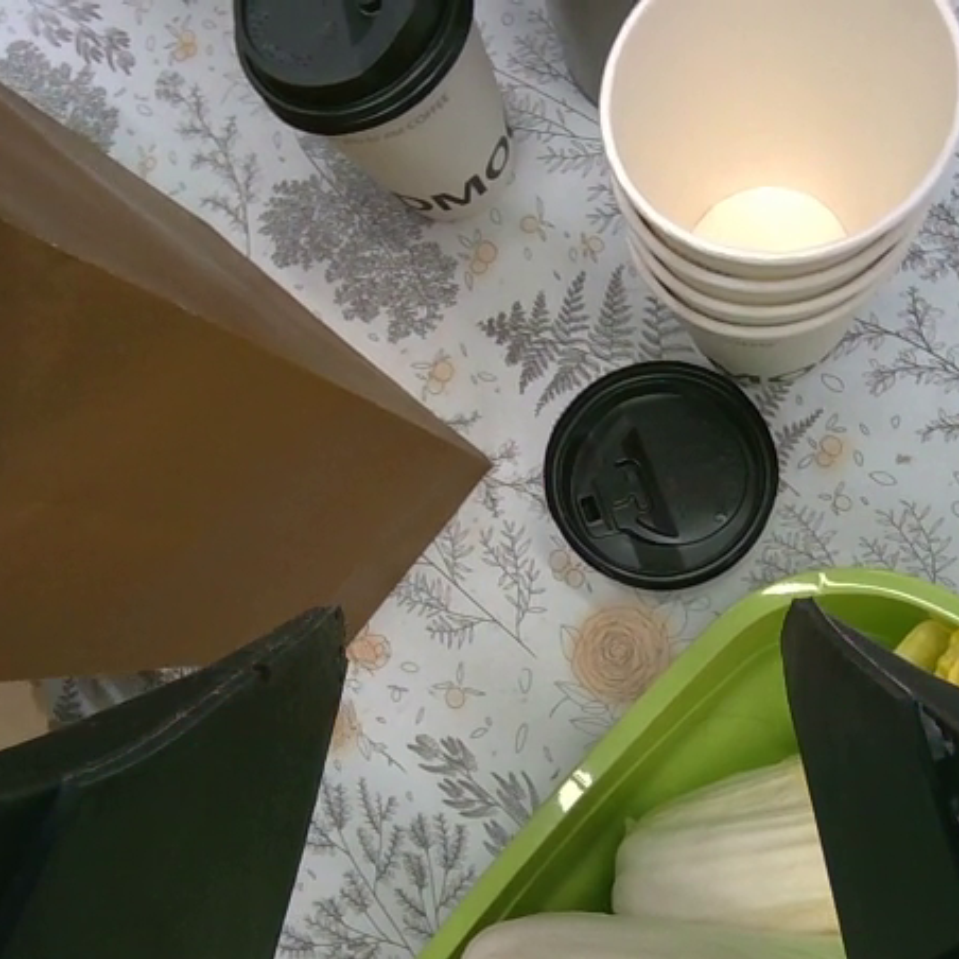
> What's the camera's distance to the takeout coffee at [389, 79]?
28.3 centimeters
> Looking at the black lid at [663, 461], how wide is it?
9.2 centimeters
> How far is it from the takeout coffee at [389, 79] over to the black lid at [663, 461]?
17.2 centimeters
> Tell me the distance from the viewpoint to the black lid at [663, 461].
34.3 centimeters
